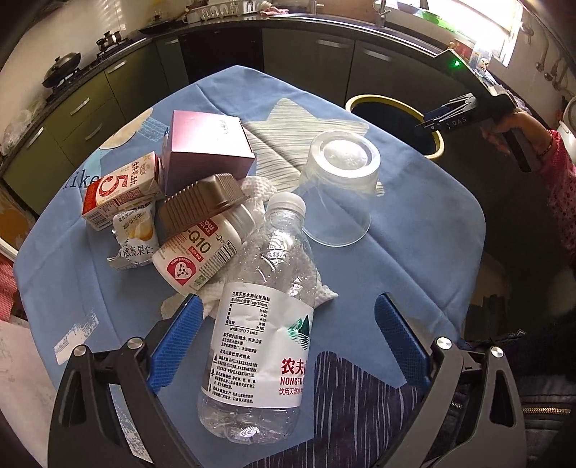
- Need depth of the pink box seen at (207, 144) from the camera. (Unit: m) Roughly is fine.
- About 0.17m.
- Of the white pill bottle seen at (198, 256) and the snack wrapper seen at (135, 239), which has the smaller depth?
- The white pill bottle.
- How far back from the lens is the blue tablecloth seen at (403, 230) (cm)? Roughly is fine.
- About 21cm.
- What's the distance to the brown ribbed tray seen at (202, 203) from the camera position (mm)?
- About 144mm.
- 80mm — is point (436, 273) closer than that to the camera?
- No.
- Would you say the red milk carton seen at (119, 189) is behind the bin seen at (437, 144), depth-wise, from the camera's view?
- No.
